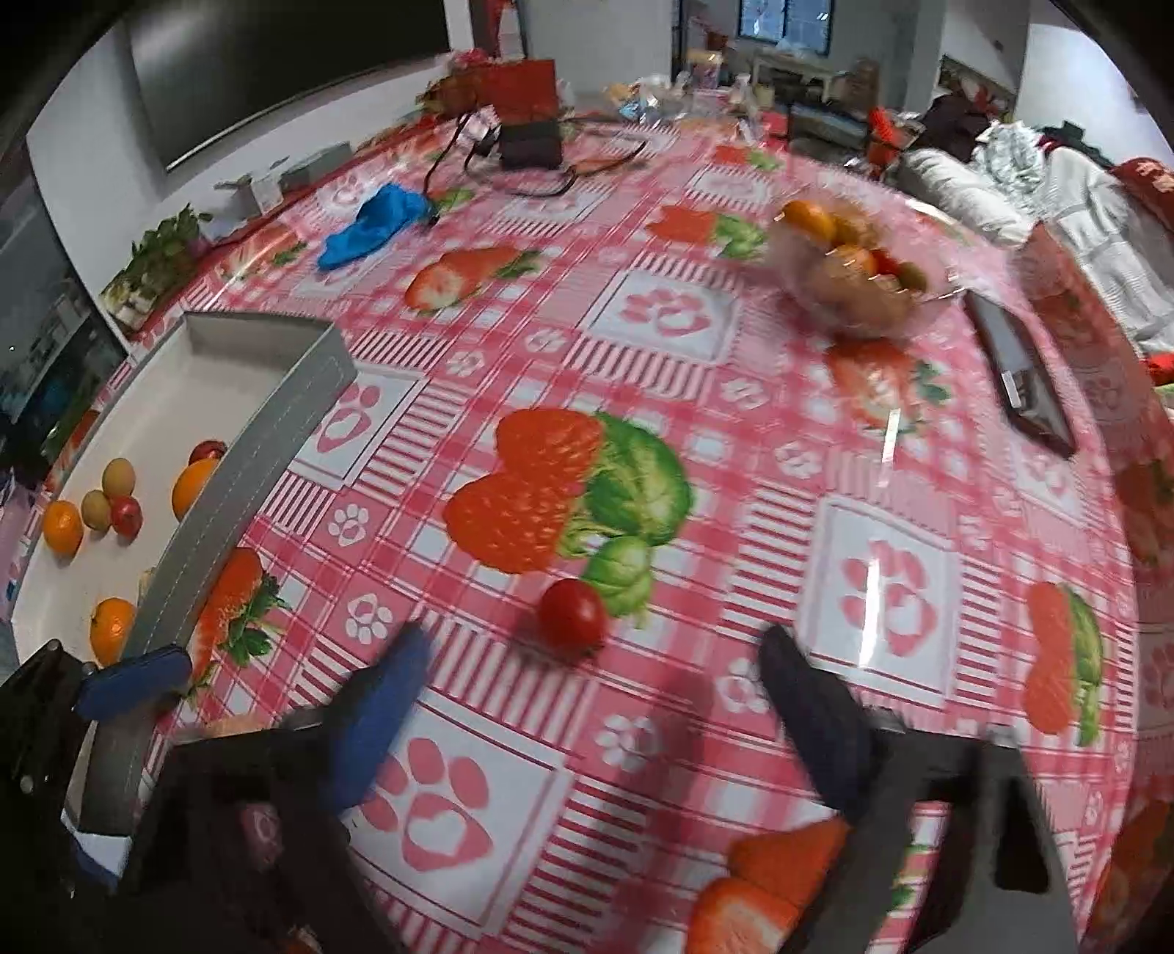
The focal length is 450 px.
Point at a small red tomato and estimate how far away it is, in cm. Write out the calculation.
Location: (572, 614)
Opposite edges: (554, 583), (590, 654)
Size in the image = √((590 - 554)² + (654 - 583)²) = 80 px
Physical size ≈ 2.3 cm
Distance from the camera = focal length · physical size / size in the image = 450 · 2.3 / 80 = 12.9 cm
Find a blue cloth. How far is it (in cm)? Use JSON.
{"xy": [393, 207], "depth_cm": 28.1}
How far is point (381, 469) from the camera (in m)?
0.174
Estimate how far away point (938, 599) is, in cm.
13.7
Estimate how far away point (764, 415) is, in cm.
18.4
